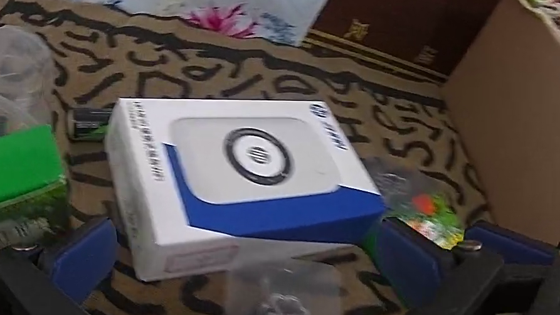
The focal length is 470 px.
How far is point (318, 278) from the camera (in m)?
0.206
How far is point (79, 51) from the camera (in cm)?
26.5
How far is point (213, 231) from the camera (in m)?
0.168
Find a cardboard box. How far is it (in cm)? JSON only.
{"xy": [218, 184], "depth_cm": 18.5}
